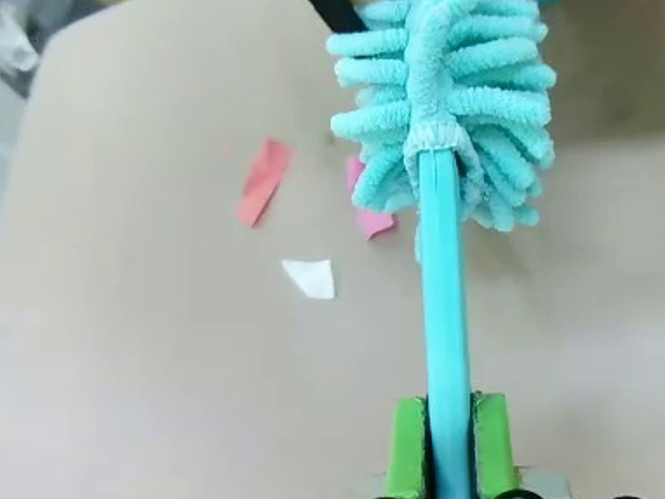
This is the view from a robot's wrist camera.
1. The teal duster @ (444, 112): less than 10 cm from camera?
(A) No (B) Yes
(A) No
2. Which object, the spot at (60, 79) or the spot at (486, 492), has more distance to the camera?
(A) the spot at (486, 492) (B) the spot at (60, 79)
(B) the spot at (60, 79)
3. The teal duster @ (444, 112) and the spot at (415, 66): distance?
1.4 cm
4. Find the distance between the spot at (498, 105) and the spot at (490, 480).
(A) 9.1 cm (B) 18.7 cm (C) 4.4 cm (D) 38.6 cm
(A) 9.1 cm
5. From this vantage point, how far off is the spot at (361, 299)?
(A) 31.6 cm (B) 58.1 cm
(A) 31.6 cm
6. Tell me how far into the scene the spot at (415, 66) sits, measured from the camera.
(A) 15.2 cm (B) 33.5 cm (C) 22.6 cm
(A) 15.2 cm
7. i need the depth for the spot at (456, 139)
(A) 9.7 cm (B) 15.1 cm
(B) 15.1 cm
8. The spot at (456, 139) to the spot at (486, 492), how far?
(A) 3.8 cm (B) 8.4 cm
(B) 8.4 cm
